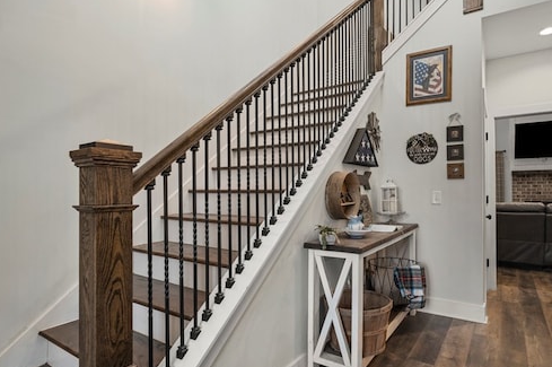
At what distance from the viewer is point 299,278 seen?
78.5 inches

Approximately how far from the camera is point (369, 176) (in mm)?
3021

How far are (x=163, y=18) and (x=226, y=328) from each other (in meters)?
2.34

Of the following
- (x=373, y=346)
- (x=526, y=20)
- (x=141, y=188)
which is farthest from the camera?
(x=526, y=20)

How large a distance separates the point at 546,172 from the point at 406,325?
21.8ft

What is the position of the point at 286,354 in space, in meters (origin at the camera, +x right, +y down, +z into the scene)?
(0.06, 0.93, 1.87)

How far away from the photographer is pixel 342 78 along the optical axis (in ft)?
9.50

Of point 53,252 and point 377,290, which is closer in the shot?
point 53,252

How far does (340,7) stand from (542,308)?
14.5ft

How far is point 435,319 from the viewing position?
2.87m

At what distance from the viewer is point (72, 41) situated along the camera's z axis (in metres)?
2.16

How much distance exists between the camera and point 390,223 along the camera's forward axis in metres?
3.11

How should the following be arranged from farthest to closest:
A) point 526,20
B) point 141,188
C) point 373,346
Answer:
1. point 526,20
2. point 373,346
3. point 141,188

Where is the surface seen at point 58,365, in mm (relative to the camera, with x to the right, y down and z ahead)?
(-1126, 949, 1868)

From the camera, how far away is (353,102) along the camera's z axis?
287cm

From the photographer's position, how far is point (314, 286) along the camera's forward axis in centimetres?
200

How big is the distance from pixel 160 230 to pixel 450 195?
94.5 inches

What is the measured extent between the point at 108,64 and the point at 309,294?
1942mm

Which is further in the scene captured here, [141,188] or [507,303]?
[507,303]

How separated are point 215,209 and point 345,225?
3.19 ft

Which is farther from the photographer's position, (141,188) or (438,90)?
(438,90)

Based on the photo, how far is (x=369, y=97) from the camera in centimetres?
299

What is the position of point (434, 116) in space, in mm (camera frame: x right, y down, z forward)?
(1427, -596, 3033)
